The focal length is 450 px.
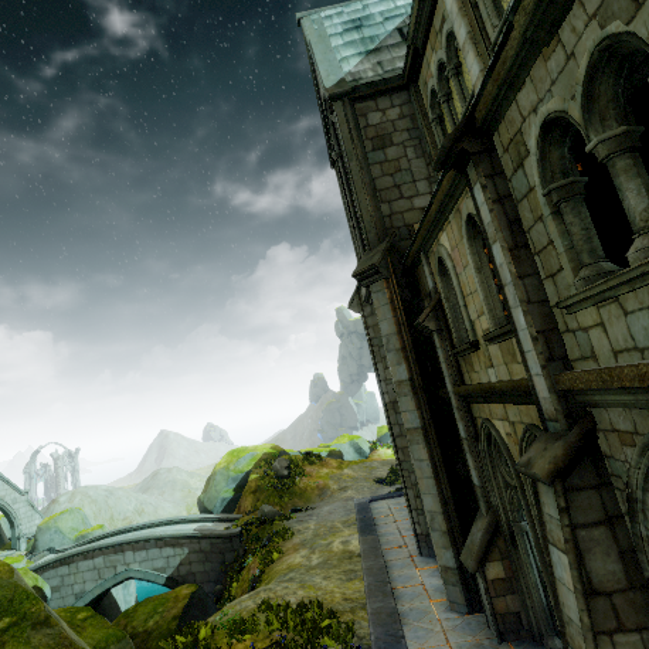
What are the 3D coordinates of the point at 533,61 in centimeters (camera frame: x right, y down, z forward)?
(213, -273, 483)

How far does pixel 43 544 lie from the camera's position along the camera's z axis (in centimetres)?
2679

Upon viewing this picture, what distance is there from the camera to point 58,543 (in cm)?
2695

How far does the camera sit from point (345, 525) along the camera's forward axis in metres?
20.9

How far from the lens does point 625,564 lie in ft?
17.4

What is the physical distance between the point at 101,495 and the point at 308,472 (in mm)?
44173

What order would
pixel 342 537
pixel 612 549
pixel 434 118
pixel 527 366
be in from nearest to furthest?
pixel 612 549, pixel 527 366, pixel 434 118, pixel 342 537

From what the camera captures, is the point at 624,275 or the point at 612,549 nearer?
the point at 624,275

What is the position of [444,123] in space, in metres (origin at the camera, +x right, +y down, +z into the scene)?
(3.20, -5.51, 12.58)

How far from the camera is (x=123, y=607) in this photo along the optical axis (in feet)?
90.8

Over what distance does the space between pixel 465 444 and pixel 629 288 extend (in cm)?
689

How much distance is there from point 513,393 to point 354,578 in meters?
10.2

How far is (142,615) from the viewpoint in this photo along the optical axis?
13.7 meters

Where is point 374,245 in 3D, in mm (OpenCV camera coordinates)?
(1354, -2260, 13000)

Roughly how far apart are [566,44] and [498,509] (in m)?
8.55

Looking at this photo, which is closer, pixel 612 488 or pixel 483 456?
pixel 612 488

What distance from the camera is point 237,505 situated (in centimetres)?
2750

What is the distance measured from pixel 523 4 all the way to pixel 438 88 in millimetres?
7997

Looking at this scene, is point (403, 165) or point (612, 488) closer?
point (612, 488)

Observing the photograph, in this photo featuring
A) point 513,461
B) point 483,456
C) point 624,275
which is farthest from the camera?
point 483,456

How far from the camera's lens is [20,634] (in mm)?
9070

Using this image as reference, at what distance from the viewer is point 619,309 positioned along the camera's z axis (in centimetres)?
454

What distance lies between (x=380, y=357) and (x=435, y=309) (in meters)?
5.46
